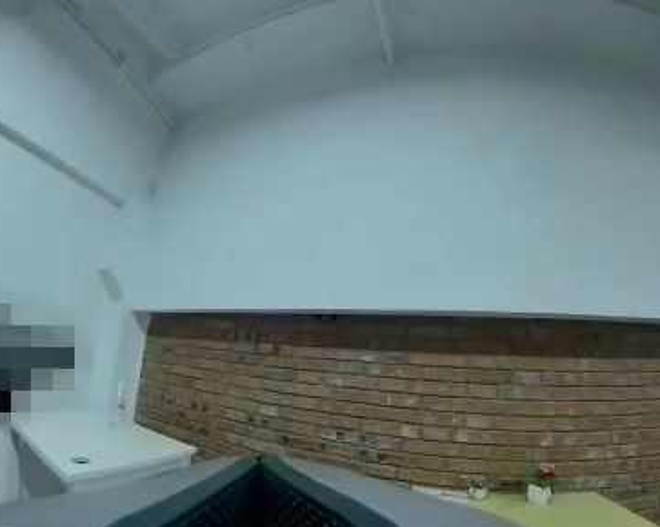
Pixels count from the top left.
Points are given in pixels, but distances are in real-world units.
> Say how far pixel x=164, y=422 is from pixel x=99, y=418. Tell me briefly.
About 37.8 cm apart.
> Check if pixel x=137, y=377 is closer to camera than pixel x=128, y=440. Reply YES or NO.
NO
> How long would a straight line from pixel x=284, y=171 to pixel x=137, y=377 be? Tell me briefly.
I'd say 154.4 cm.
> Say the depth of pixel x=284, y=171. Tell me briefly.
It's about 147.7 cm away.
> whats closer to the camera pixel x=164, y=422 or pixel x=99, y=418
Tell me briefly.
Pixel x=99, y=418 is closest.
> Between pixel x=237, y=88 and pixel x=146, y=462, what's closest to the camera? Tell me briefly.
It's pixel x=146, y=462.
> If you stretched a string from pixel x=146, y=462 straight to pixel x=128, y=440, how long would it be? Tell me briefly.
Straight line: 25.0 cm.
